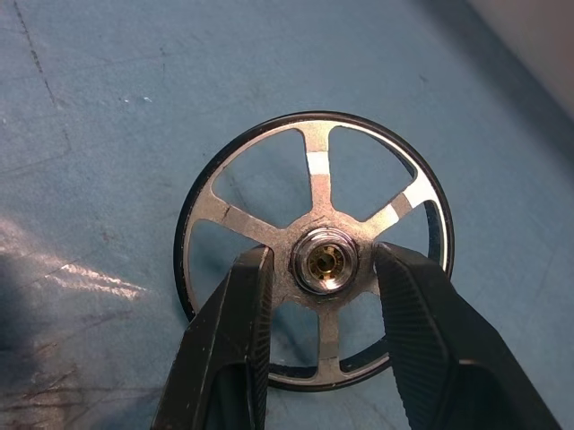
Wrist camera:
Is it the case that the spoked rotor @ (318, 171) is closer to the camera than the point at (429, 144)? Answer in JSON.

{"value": true}

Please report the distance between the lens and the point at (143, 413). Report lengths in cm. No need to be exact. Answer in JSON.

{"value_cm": 10}

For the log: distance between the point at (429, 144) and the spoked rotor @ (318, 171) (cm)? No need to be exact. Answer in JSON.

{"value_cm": 15}

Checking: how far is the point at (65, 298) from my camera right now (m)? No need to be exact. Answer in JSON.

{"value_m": 0.10}

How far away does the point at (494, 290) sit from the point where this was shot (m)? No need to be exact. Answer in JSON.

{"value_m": 0.19}

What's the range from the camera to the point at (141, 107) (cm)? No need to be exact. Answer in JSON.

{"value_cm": 14}

